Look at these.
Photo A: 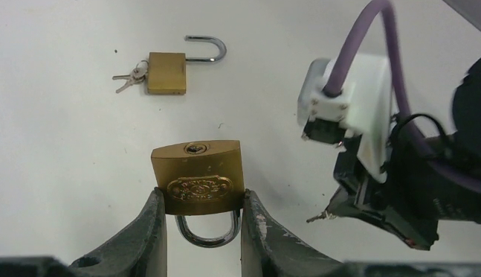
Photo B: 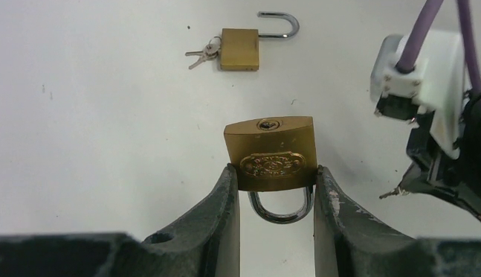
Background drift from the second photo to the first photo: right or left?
left

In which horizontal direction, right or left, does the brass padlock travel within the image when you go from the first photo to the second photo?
right

